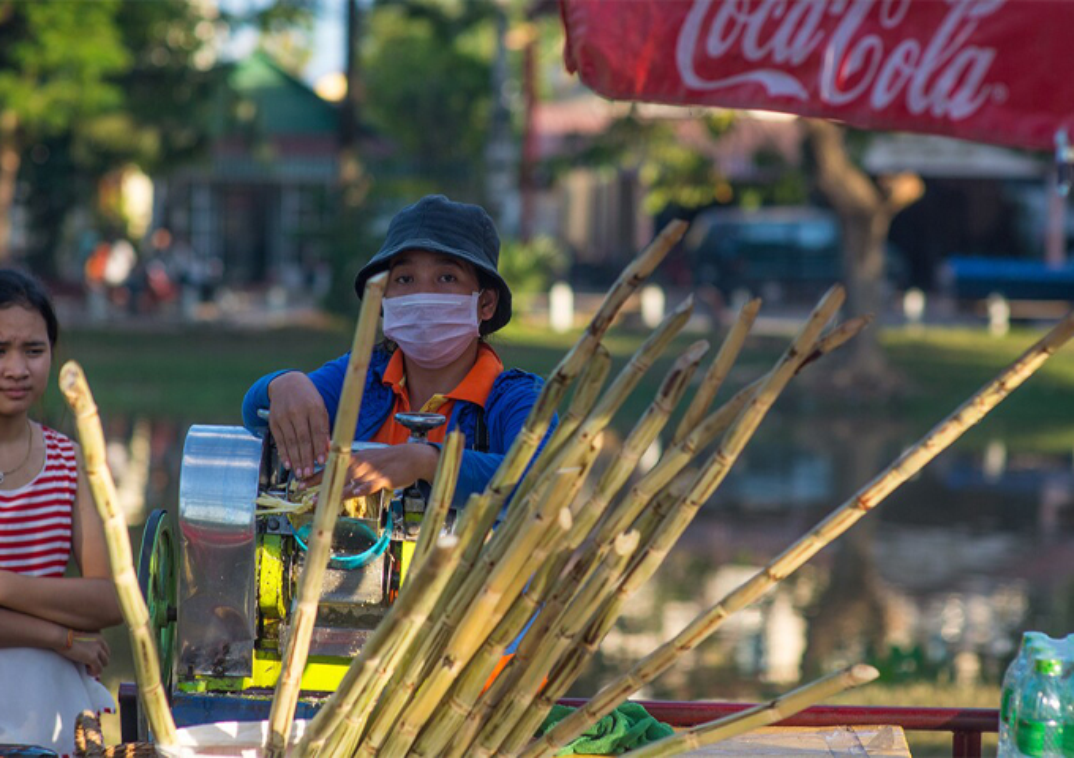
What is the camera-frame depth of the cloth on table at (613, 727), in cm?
593.9
